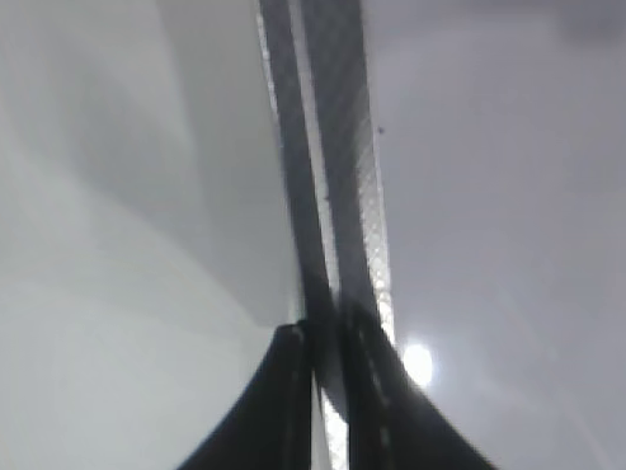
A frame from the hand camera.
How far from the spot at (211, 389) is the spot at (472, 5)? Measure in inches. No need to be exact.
approx 5in
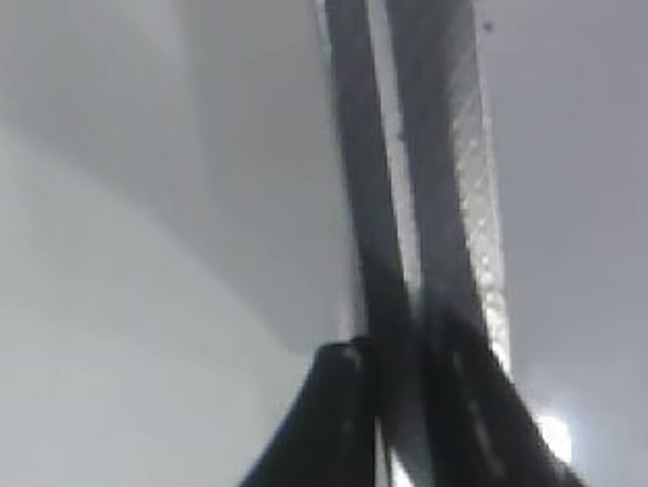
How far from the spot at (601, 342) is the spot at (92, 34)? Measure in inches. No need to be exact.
approx 4in
